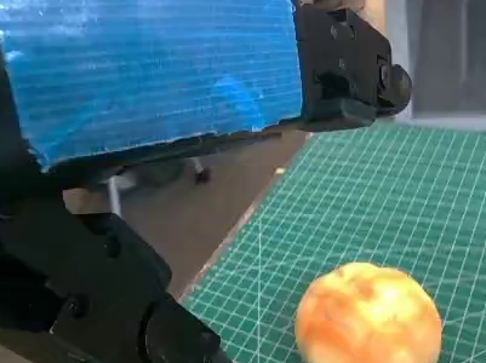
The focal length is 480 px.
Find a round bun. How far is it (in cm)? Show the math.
Pixel: (371, 334)
Edge pixels: (295, 335), (441, 335)
Apparent size = 441 - 295 = 146 px
Physical size ≈ 7.5 cm
Distance from the camera = focal length * physical size / apparent size = 480 * 7.5 / 146 = 24.7 cm
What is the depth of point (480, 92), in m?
1.42
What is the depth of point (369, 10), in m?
2.30
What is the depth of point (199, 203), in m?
1.62
